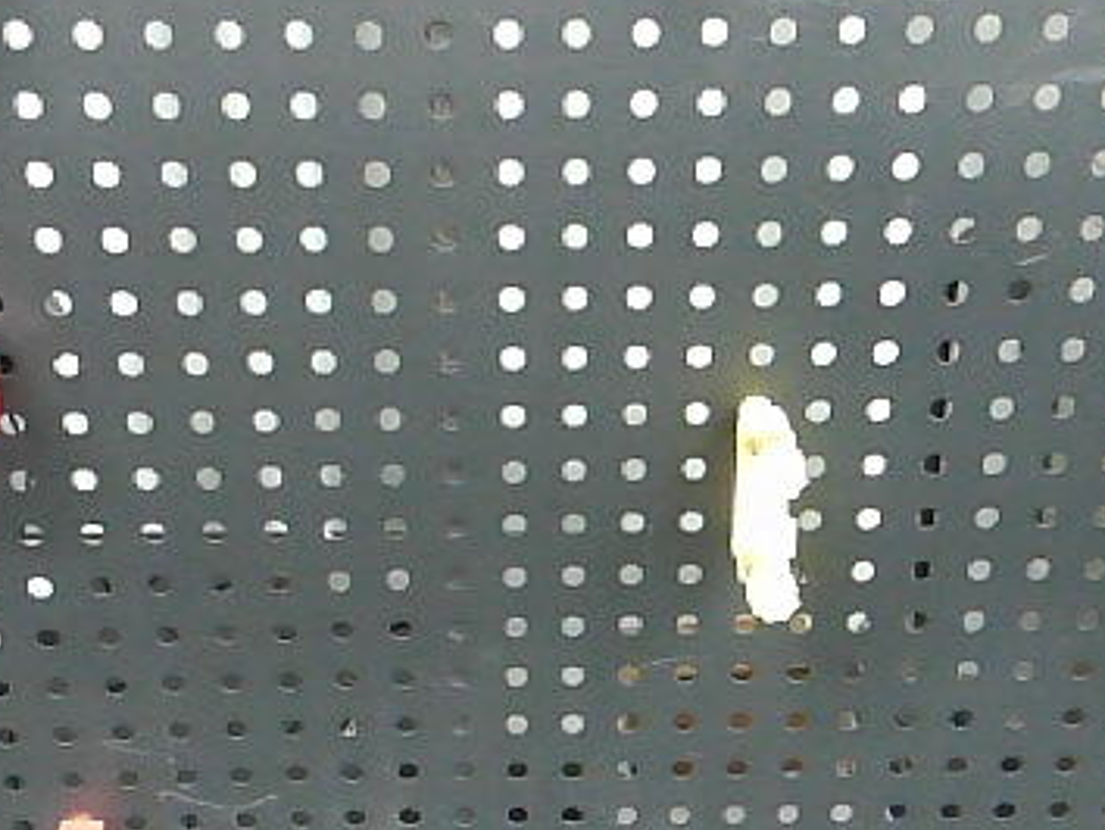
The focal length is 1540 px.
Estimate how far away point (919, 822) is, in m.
0.45
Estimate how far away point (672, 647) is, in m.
0.43
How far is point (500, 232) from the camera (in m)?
0.37
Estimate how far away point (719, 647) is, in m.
0.43
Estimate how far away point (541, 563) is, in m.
0.41
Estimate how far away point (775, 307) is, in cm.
38.3
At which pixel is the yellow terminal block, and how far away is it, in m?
(766, 532), 0.367 m
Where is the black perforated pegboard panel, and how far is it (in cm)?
(273, 522), 40.5 cm
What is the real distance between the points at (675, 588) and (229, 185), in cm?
15.6
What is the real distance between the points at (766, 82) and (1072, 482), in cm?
13.6
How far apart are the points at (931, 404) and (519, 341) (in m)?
0.11
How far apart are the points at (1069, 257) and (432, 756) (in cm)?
21.8
